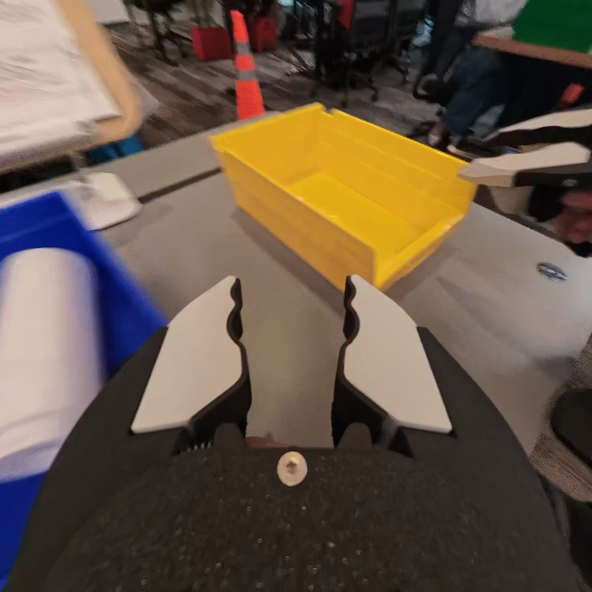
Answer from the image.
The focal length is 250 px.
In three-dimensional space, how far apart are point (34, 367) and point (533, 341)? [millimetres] 475 mm
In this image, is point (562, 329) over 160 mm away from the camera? yes
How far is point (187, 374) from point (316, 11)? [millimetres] 3649 mm
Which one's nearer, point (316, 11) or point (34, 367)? point (34, 367)
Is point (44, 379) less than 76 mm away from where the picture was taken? no
